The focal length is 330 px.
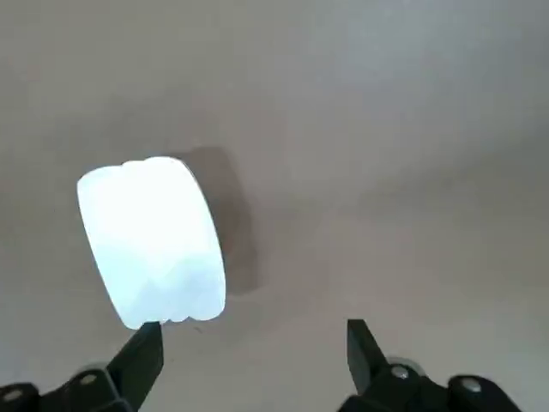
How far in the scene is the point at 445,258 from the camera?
1.009 ft

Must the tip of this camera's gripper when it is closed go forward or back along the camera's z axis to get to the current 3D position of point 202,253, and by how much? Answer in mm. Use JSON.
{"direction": "forward", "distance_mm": 113}

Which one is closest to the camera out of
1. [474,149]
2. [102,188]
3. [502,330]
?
[102,188]

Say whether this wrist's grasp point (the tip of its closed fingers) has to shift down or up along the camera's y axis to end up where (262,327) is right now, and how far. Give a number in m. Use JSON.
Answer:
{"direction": "down", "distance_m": 0.068}

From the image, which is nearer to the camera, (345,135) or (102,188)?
(102,188)

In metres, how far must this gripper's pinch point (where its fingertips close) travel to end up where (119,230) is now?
0.166

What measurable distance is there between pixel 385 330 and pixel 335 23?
0.286 m

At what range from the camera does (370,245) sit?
310mm

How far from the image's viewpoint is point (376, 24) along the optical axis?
26.9 centimetres

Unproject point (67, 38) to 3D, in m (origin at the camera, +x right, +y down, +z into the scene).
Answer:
(-0.182, -0.148, 0.289)

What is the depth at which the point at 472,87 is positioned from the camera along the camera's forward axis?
27.4 centimetres

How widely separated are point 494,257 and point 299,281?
0.181 metres

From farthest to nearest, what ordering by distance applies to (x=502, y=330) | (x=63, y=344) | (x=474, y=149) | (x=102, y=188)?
(x=63, y=344) → (x=502, y=330) → (x=474, y=149) → (x=102, y=188)

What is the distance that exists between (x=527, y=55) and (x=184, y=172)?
290 millimetres

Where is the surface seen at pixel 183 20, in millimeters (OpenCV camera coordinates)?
(-78, -158, 279)

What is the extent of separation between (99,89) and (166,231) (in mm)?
148

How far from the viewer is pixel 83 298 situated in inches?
13.61

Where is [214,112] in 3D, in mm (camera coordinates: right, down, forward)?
(-54, -85, 294)

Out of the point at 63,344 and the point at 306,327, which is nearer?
the point at 306,327

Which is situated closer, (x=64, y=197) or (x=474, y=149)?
(x=474, y=149)

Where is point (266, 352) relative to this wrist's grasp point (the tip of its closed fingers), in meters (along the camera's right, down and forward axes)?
(-0.001, 0.096, 0.188)

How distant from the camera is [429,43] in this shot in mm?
269

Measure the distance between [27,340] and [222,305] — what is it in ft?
0.817

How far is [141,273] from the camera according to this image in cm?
27.4

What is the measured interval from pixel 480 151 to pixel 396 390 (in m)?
0.262

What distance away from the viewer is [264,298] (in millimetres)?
330

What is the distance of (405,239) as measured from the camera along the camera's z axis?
0.306 m
